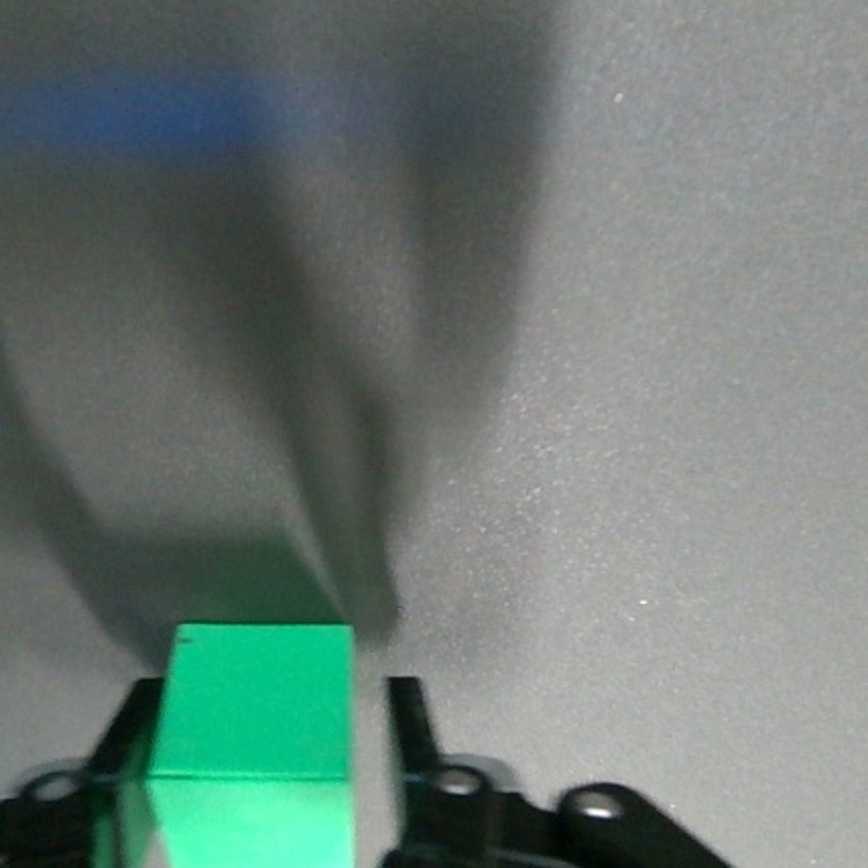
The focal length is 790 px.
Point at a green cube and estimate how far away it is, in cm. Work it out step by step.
Pixel: (249, 779)
Opposite edges: (153, 752), (350, 752)
Size in the image = 350 - 153 = 197 px
Real size ≈ 3.3 cm
Distance = focal length · real size / size in the image = 790 · 3.3 / 197 = 13.2 cm
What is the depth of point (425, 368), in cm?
12.2
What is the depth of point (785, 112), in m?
0.099
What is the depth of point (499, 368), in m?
0.122
